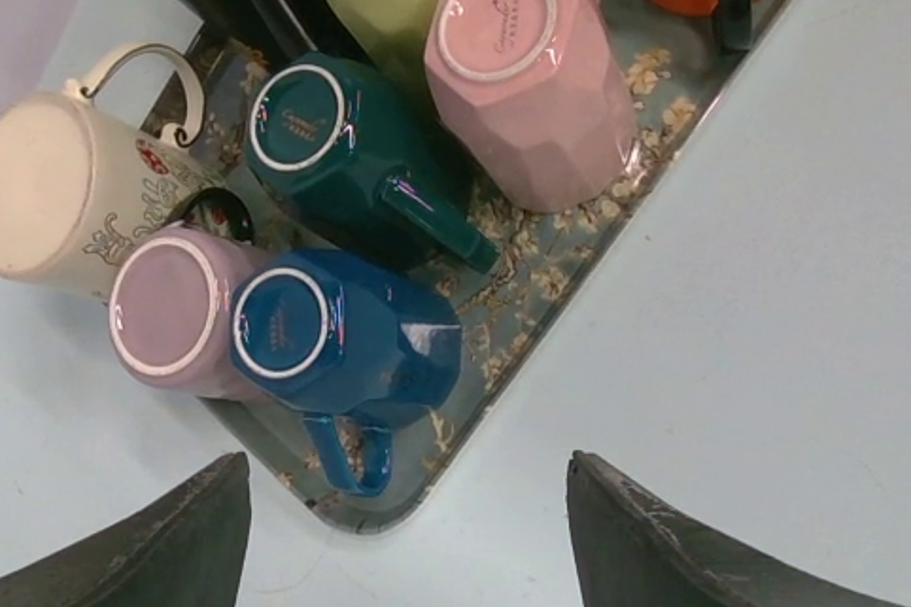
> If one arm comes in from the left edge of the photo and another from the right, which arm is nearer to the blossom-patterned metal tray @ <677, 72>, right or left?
right
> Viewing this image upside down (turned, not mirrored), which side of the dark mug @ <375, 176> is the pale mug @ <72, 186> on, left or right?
right
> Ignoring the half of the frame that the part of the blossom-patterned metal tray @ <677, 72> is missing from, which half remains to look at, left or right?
right
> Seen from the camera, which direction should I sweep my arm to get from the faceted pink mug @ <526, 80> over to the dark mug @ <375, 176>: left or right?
left
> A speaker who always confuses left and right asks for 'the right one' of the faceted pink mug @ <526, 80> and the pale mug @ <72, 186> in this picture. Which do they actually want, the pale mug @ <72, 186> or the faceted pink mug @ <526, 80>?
the pale mug
